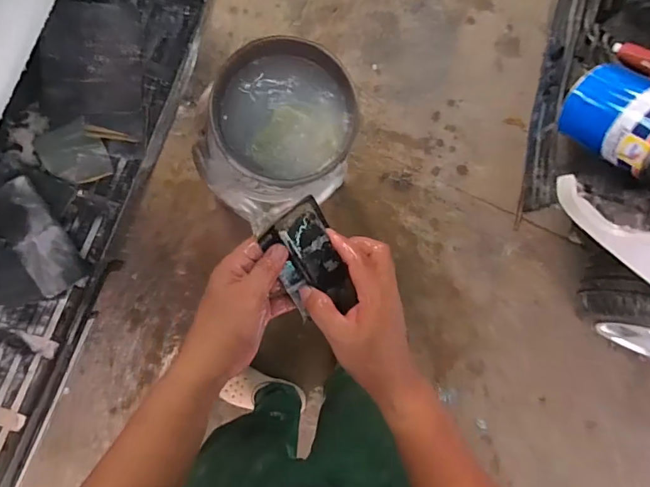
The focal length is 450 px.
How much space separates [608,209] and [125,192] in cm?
89.9

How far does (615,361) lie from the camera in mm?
1465

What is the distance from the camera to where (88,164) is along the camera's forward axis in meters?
0.538

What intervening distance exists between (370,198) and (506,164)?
441mm

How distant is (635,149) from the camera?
0.854 m

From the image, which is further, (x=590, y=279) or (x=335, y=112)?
(x=590, y=279)

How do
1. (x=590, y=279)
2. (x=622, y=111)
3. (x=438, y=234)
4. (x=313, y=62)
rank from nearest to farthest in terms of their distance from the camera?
(x=313, y=62), (x=622, y=111), (x=590, y=279), (x=438, y=234)

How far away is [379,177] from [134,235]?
765 millimetres

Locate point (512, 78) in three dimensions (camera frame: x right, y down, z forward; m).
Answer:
(0.603, -0.533, 1.459)

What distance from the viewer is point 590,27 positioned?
1.024m

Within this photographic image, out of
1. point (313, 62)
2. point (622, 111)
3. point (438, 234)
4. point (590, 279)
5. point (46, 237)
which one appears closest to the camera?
point (46, 237)

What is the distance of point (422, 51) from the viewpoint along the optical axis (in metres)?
1.428

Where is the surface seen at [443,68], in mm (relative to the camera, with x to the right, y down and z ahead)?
(374, -553, 1421)

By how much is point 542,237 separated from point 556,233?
0.050 m

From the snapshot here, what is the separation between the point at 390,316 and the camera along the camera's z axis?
0.412 meters

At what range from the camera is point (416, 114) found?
1.461 m

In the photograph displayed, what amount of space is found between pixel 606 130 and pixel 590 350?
86.0cm

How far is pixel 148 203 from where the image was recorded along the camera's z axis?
4.320 ft

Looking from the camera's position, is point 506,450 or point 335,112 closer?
point 335,112

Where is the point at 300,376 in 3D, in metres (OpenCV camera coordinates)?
(-0.081, 0.432, 1.447)

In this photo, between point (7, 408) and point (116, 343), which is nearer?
point (7, 408)

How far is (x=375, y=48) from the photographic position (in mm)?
1446

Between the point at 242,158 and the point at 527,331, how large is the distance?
115.4 cm
